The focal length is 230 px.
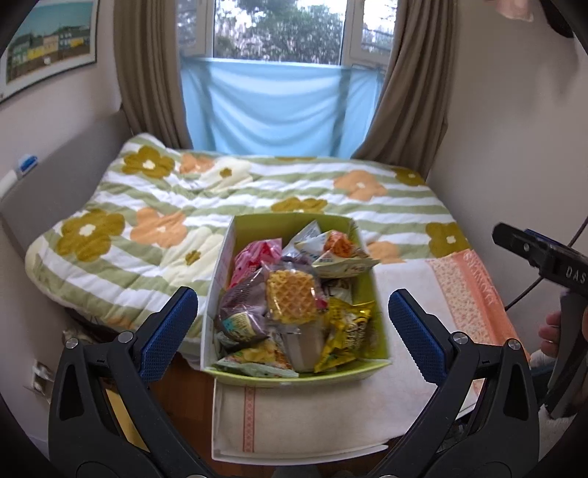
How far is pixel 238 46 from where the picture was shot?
1.091m

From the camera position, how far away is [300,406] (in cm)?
28.6

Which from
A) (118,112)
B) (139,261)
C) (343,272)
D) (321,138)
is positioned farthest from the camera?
(321,138)

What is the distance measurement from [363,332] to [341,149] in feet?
4.670

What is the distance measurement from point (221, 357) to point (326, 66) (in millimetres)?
1548

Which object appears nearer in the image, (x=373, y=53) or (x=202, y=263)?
(x=202, y=263)

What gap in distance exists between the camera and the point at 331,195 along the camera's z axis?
1.077m

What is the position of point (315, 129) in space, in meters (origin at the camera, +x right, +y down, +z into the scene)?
(0.144, -0.652, 1.412)

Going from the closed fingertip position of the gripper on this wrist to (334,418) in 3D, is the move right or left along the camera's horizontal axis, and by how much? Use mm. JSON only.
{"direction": "right", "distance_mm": 67}

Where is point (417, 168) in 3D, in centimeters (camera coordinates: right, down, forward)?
(87.0, -41.1, 139.6)

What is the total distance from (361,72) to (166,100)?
48.92 inches

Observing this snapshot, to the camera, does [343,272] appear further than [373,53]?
No

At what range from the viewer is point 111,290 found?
1.761ft

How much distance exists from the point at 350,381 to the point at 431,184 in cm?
143.1

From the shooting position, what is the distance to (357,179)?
1186mm

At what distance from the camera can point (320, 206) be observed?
3.278 feet

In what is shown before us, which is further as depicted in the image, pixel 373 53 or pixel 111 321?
pixel 373 53

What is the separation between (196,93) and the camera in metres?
1.164

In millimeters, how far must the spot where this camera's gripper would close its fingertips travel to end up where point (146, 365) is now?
92

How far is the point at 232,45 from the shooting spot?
1.078 metres

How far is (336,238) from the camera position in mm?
355

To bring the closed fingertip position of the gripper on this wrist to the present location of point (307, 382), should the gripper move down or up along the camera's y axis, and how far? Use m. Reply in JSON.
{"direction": "down", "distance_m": 0.178}

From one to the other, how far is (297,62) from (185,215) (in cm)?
116.4

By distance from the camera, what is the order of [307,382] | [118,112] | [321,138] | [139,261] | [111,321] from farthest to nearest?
[321,138], [118,112], [139,261], [111,321], [307,382]

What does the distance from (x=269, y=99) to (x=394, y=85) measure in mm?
801

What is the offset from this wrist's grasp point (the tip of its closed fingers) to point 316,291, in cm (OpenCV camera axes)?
(3.4, 6.5, 20.9)

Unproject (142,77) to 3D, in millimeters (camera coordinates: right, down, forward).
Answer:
(-893, -880, 882)
